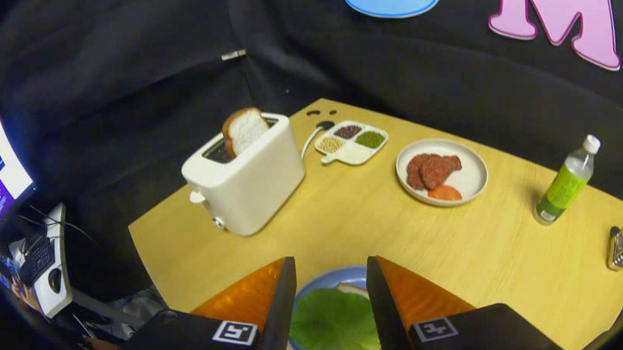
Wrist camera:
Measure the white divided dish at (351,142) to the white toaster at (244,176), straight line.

Approximately 0.329 m

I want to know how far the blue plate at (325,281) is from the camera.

Approximately 0.348 m

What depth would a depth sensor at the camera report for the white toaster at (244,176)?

Approximately 0.393 m

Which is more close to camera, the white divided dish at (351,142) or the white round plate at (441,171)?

The white round plate

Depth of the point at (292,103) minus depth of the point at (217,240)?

Approximately 0.595 m

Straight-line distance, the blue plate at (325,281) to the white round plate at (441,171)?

Approximately 0.338 m

